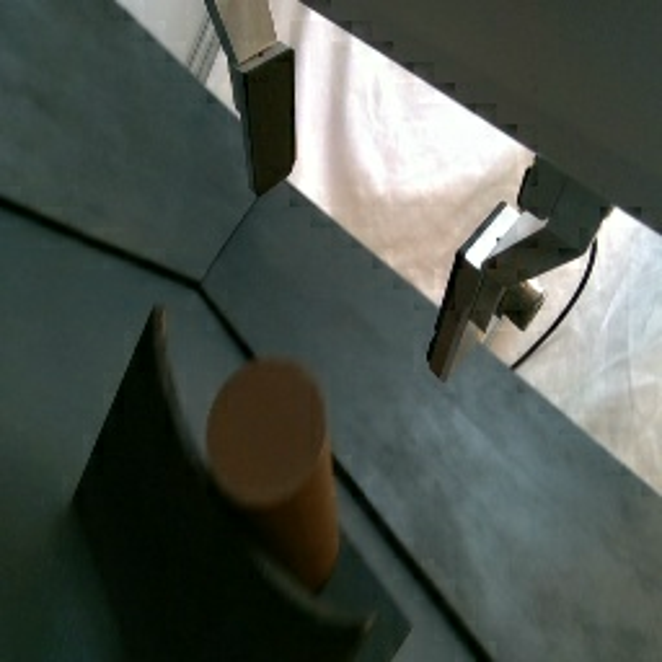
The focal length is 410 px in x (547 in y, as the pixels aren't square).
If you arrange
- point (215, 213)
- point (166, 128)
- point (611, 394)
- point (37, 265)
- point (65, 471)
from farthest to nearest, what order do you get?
1. point (215, 213)
2. point (166, 128)
3. point (611, 394)
4. point (37, 265)
5. point (65, 471)

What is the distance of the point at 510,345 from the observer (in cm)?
53.2

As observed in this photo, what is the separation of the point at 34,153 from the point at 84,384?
0.21m

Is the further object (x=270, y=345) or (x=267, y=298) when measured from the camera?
(x=267, y=298)

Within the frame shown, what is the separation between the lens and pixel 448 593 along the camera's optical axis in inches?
11.88

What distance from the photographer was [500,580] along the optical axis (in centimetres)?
30.7

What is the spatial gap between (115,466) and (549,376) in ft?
1.51

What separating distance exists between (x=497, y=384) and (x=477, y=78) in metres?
0.39

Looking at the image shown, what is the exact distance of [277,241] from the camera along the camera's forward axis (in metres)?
0.54

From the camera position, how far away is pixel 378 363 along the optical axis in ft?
1.39

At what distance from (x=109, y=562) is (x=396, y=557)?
0.749 feet

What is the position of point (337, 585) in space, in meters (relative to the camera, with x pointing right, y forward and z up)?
(0.007, 0.202, -0.095)

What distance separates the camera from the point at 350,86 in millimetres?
706

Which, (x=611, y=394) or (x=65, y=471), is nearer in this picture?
(x=65, y=471)

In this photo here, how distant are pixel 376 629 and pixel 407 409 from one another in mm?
215

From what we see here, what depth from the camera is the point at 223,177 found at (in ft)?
1.78

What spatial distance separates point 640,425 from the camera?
378 mm

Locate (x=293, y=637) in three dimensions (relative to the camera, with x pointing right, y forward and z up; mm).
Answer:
(-8, 111, -63)

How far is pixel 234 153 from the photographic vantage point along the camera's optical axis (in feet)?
1.85

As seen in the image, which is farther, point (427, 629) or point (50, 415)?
point (427, 629)

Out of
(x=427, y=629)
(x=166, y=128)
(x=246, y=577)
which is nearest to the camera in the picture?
(x=246, y=577)

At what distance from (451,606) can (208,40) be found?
3.128 ft

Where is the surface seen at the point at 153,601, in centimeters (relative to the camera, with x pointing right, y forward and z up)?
(-6.0, 14.1, -7.1)
